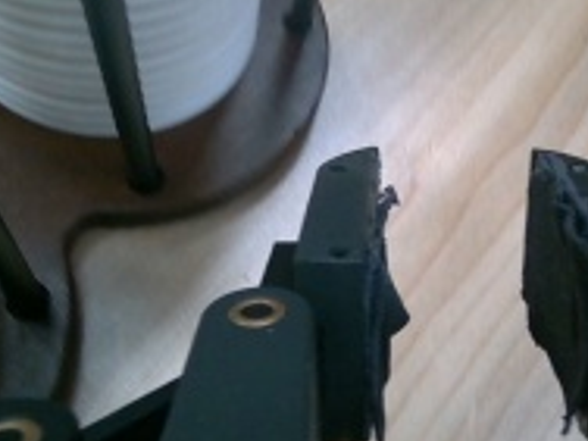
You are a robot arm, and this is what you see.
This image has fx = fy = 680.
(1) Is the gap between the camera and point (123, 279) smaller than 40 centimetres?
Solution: yes
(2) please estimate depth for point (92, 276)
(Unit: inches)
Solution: Point (92, 276) sits about 6.8 inches away.
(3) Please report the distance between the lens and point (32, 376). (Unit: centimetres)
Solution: Roughly 15.1 centimetres from the viewpoint.
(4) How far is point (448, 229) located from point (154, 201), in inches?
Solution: Around 3.1 inches.
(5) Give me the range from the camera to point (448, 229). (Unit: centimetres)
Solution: 18.9 centimetres.
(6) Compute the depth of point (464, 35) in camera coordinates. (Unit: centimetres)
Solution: I'd estimate 21.8 centimetres.
